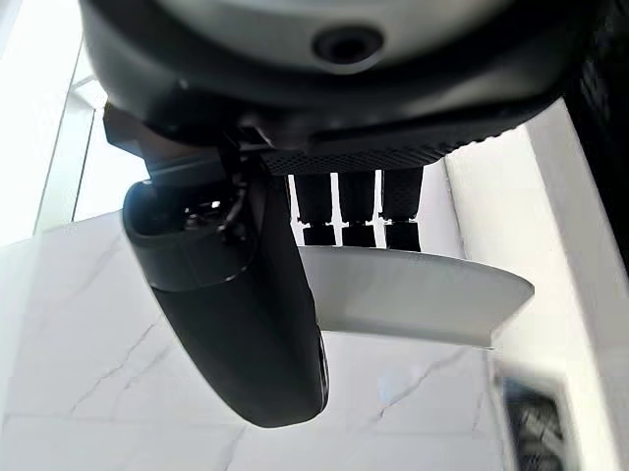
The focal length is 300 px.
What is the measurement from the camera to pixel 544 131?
10.62 inches

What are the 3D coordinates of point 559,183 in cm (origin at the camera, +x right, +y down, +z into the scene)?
(21.2, -5.4, 25.6)

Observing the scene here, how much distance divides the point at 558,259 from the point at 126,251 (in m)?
1.073

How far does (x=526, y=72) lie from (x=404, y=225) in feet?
0.316

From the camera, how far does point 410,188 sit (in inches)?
5.03

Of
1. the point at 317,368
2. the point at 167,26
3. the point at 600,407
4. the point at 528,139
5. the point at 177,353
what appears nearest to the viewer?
the point at 167,26

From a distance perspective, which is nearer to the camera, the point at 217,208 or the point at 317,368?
the point at 217,208

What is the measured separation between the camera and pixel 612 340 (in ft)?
0.718

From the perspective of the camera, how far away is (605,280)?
230 mm

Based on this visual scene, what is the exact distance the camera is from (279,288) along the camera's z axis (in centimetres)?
6.3

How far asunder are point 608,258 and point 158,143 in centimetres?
31.8

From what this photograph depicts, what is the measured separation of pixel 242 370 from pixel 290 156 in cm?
5.5

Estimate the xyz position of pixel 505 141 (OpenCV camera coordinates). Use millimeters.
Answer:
(190, -104, 296)

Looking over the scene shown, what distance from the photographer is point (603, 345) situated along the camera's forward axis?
0.722 ft

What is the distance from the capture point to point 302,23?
0.038 m

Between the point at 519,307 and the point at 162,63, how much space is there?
14.5 cm

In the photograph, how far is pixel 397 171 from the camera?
0.121m

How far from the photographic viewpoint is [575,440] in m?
0.250

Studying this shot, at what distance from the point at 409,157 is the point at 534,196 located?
248mm

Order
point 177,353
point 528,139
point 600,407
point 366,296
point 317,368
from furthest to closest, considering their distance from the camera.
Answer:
point 177,353
point 528,139
point 600,407
point 366,296
point 317,368

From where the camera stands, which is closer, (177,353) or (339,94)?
(339,94)

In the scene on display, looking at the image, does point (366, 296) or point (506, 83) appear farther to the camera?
point (366, 296)

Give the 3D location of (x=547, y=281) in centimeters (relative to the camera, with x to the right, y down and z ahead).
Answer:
(20.3, 3.1, 25.8)
